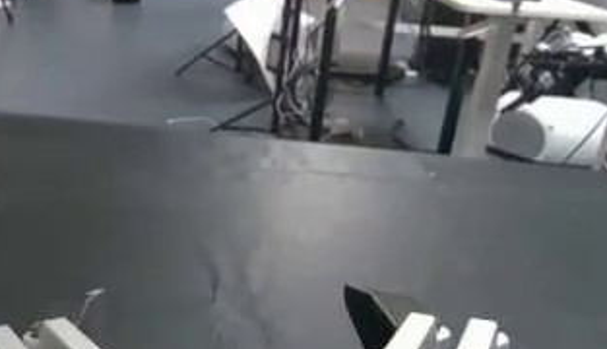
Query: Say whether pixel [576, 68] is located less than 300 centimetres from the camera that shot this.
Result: Yes.
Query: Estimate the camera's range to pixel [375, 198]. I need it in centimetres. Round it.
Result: 54 centimetres.
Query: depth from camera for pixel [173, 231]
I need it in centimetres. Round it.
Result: 45 centimetres.
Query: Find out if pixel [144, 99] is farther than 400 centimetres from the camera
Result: No.
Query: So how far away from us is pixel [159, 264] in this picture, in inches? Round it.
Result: 16 inches.
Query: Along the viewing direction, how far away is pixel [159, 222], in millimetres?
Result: 463 millimetres.
